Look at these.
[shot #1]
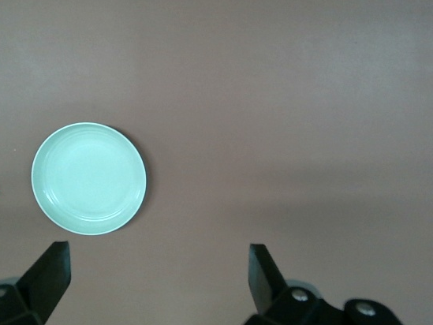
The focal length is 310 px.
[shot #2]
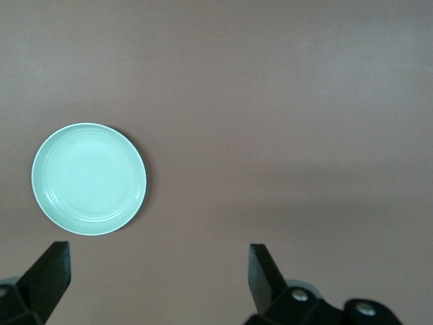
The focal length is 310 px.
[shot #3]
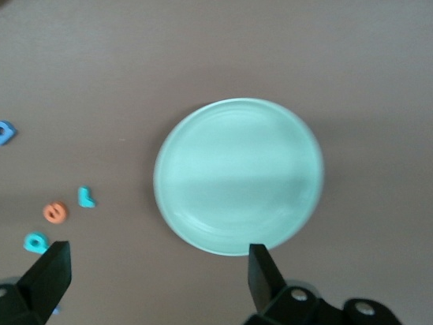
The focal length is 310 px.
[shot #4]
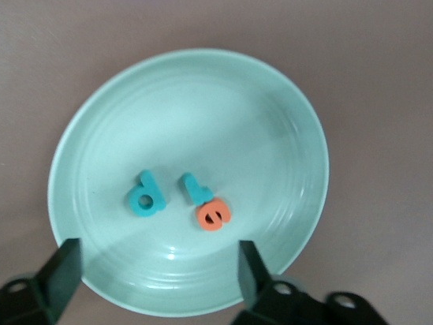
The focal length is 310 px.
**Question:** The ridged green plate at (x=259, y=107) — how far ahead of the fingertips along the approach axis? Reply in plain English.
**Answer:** About 69 mm, forward only.

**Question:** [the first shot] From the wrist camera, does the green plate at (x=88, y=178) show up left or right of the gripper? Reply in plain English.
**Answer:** Left, judging by the image.

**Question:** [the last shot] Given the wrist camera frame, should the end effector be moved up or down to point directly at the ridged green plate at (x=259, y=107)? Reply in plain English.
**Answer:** It's up.

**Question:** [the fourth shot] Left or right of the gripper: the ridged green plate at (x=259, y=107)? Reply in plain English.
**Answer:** Right.

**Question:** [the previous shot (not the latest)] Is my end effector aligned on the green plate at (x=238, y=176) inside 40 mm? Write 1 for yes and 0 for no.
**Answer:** 0

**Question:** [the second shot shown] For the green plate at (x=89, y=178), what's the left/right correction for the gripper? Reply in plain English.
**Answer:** Should be 152 mm left.

